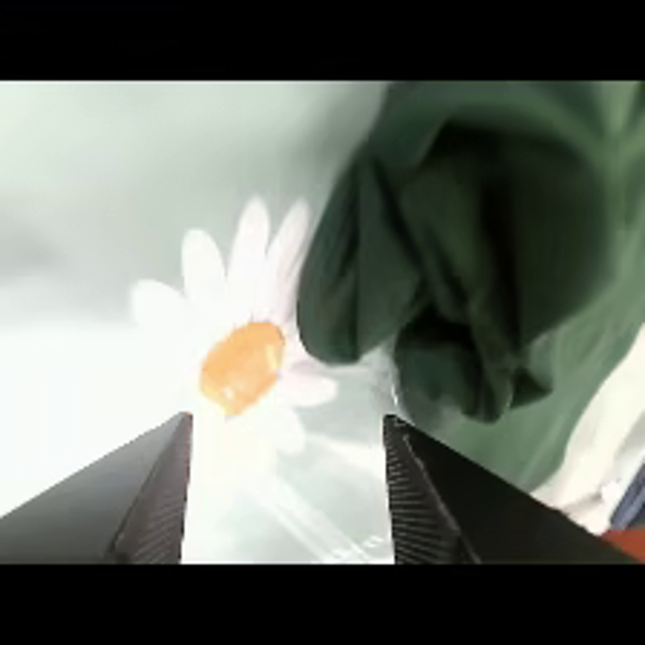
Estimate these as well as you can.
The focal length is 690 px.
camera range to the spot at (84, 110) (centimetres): 15.8
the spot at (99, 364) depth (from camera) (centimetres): 19.2
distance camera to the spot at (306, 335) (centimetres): 25.2
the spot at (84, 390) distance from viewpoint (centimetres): 19.3
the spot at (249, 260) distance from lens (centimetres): 21.6
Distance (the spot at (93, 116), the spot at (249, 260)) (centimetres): 7.0
